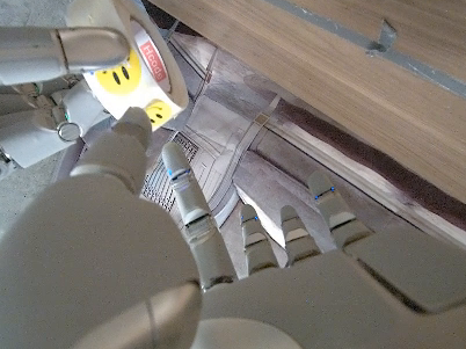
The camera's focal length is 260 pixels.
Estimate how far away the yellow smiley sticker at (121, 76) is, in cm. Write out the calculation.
Actual size ≈ 2.3 cm
Edge pixels: (103, 88), (139, 66)
Size in pixels = √((139 − 103)² + (88 − 66)²) = 42 px
Distance = focal length × actual size ÷ size in pixels = 260 × 2.3 ÷ 42 = 14.2 cm
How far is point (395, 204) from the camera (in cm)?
42.7
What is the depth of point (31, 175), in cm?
94.6
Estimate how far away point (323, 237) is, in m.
0.458
